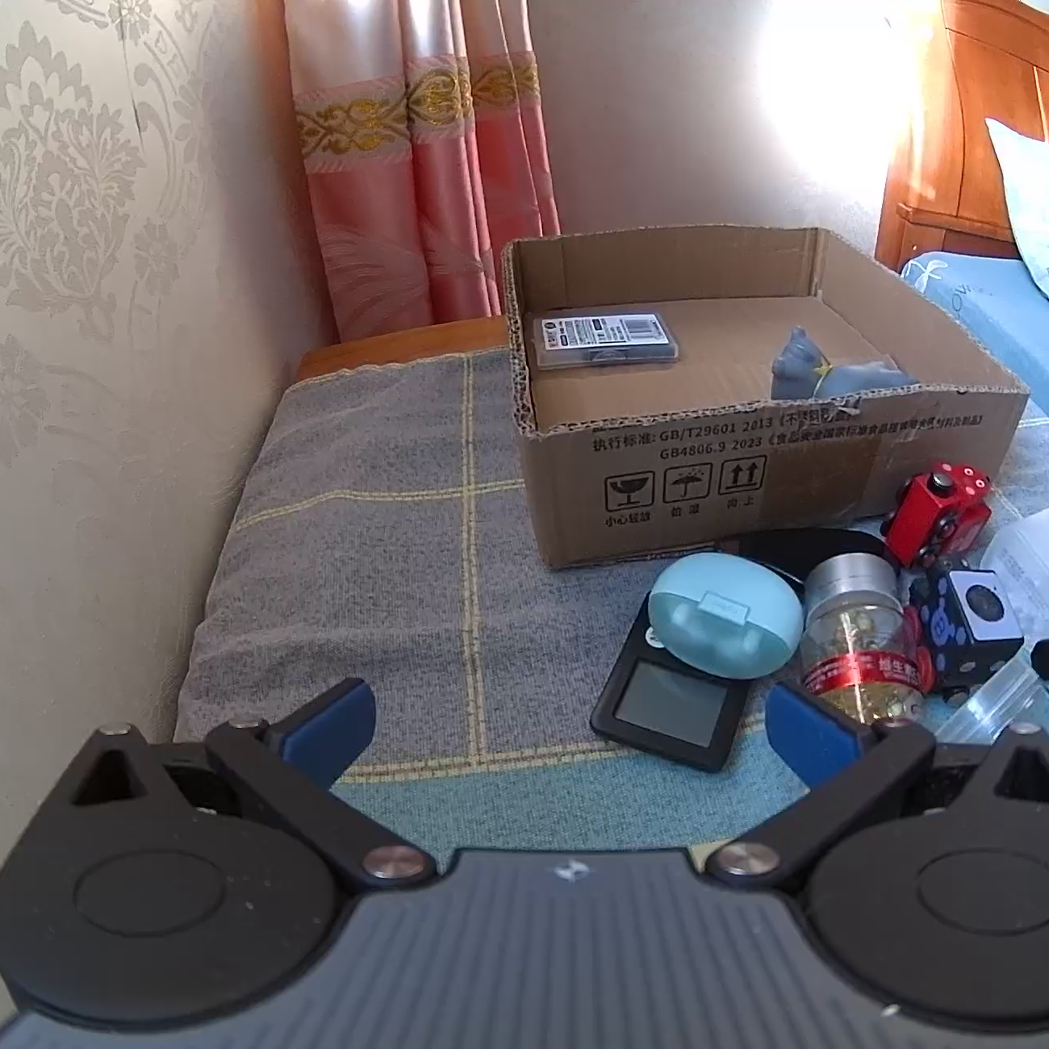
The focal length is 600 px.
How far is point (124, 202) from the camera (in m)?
0.205
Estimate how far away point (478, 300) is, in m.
0.534
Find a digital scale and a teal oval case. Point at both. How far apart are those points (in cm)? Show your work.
Digital scale: pixel (670, 711), depth ≈ 21.2 cm
Teal oval case: pixel (725, 625), depth ≈ 20.8 cm
Offset in the image plane ≈ 3.7 cm
Depth offset = 21.2 − 20.8 = 0.4 cm
Straight-line distance = √(offset in the image plane² + depth offset²) = √(3.7² + 0.4²) = 3.7 cm
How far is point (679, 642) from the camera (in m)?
0.215
